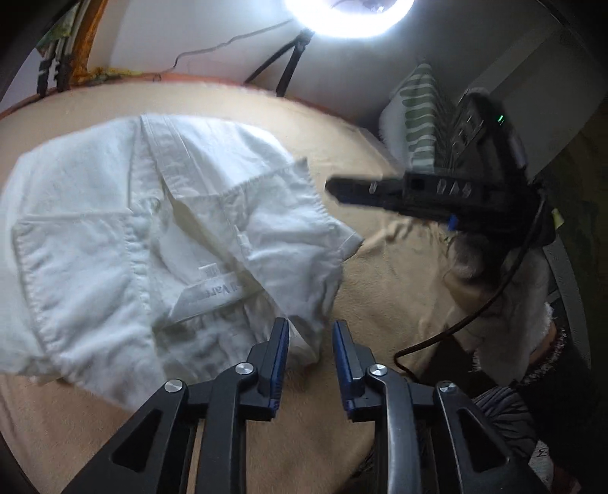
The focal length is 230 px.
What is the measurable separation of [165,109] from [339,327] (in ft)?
1.061

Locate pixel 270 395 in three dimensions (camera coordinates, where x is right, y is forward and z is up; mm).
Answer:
(-12, 70, -46)

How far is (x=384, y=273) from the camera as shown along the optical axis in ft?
0.830

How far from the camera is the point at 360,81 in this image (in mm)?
578

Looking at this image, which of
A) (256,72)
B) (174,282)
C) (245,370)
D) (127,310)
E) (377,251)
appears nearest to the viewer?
(245,370)

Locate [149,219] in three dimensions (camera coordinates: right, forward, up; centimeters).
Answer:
(-10.3, 12.7, 2.8)

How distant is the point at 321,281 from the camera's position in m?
0.148

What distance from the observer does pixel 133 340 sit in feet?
0.299

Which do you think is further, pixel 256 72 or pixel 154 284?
pixel 256 72

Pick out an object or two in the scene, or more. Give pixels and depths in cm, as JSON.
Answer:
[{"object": "white garment", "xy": [151, 236], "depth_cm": 12.3}, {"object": "tan bed", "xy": [380, 288], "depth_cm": 23.6}]

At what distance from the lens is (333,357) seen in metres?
0.164

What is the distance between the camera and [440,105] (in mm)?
649

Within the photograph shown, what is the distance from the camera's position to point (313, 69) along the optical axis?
481mm

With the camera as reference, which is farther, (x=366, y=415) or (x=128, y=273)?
(x=128, y=273)

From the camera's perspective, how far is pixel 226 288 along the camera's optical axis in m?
0.132

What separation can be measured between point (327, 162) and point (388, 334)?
26.8cm

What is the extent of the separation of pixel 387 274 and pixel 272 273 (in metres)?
0.165

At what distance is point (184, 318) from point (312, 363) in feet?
0.284
